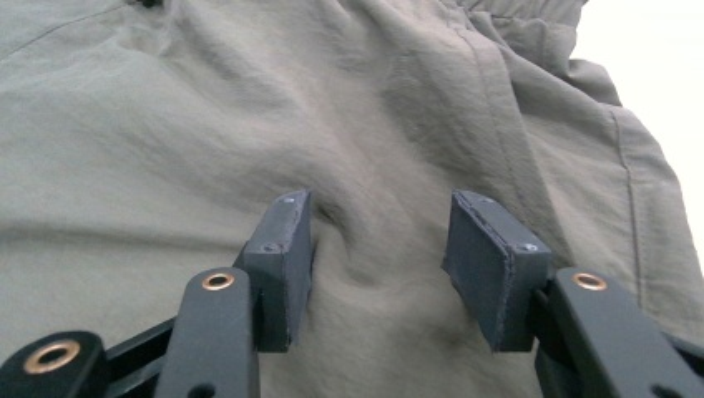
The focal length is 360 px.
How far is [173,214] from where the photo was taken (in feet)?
0.447

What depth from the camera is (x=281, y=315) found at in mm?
75

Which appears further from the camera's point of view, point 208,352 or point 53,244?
point 53,244

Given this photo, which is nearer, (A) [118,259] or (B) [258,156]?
(A) [118,259]

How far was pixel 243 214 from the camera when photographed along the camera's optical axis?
142 mm

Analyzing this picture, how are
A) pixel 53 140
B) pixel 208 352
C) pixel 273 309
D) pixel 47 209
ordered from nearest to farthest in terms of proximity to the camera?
pixel 208 352 → pixel 273 309 → pixel 47 209 → pixel 53 140

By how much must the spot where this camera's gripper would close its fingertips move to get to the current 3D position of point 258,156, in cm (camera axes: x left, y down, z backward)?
(4.8, -2.4, -3.8)

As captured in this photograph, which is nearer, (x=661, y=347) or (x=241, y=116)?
(x=661, y=347)

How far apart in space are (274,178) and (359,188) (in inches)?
1.39

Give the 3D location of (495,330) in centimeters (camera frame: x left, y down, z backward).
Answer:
(-3.1, 2.9, -7.8)

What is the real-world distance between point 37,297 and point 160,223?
40 millimetres

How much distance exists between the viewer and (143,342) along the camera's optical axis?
0.063 m

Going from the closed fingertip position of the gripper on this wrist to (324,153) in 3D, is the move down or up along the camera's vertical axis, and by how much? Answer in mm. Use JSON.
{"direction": "up", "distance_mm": 26}

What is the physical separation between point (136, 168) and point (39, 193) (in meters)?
0.033

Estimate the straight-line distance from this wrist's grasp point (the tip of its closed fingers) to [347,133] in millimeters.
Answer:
69

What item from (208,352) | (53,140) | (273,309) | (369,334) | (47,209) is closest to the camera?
(208,352)

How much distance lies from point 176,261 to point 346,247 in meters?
0.060

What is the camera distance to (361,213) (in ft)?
0.459

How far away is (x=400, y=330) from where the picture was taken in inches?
4.11

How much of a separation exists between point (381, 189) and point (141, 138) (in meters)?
0.107

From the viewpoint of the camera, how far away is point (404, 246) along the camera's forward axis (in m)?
0.135

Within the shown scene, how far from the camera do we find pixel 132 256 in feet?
0.407

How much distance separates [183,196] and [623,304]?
0.141 meters

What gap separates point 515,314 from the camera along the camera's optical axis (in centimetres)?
7.5

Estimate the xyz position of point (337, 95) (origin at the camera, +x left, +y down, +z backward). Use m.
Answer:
(0.007, -0.051, -0.180)

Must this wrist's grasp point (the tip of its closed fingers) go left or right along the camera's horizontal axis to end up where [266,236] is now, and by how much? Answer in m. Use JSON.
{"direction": "left", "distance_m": 0.027}

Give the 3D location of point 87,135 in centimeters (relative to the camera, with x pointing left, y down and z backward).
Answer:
(11.7, -2.8, -15.9)
